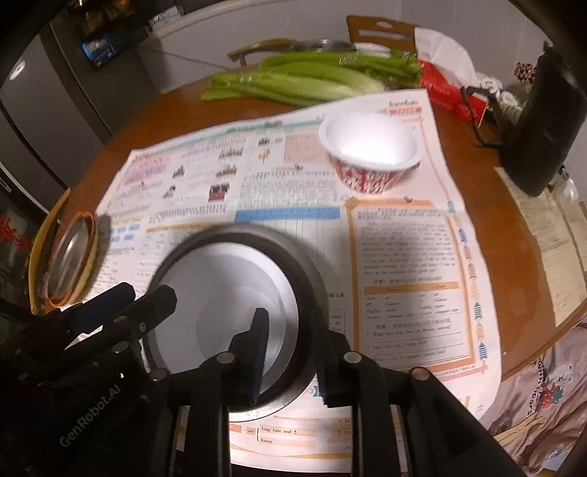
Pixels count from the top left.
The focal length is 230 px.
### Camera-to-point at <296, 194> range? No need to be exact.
roughly 9 inches

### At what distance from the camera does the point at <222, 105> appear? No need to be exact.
roughly 14 inches

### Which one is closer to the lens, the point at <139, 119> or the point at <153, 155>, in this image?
the point at <153, 155>

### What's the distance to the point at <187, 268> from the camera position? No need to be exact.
roughly 6 inches

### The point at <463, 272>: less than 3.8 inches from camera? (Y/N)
N

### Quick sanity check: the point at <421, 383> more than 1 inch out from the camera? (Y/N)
Y

